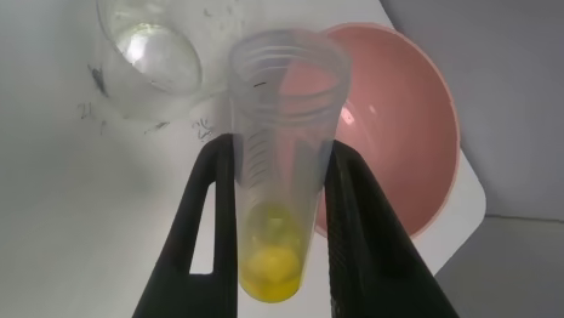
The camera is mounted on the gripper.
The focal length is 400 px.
- How much is the distance from the spot at (x=461, y=23) to the spot at (x=453, y=89)? In m, please.
= 0.063
- In this image, is the spot at (x=24, y=185) over 0.4 m away from the camera?
= no
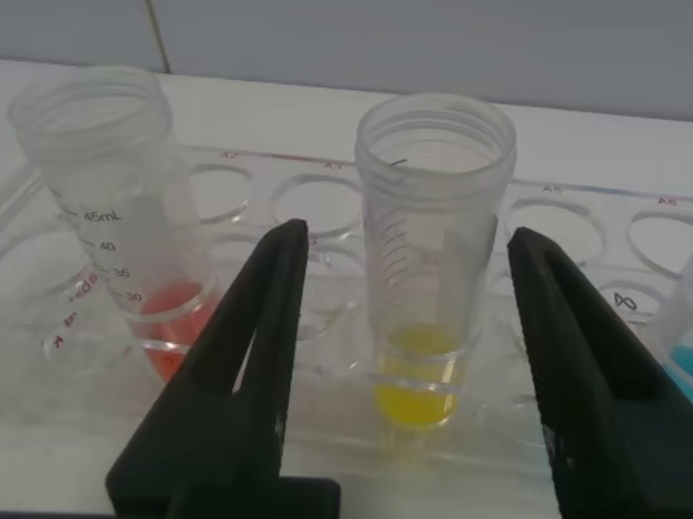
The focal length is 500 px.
- How much is the distance from the spot at (x=324, y=462) to the orange-liquid tube near (x=123, y=211)? In m, please.
= 0.110
- In this image, is the orange-liquid tube near (x=123, y=211) over 0.049 m away from the camera?
= yes
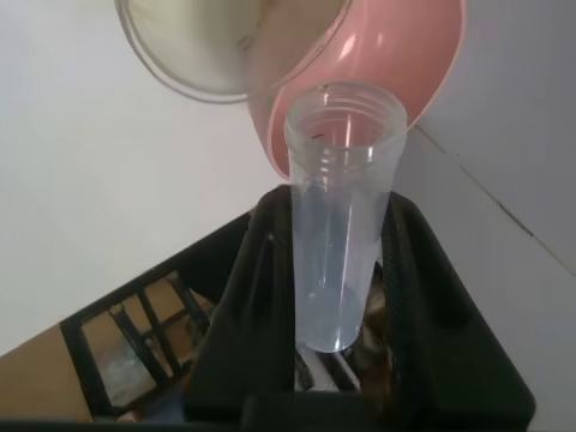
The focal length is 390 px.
- How much is the distance from the spot at (x=7, y=310) to the spot at (x=545, y=66)? In m, please.
= 0.450
- In this image, is the spot at (x=84, y=101) over 0.53 m away from the camera?
= no
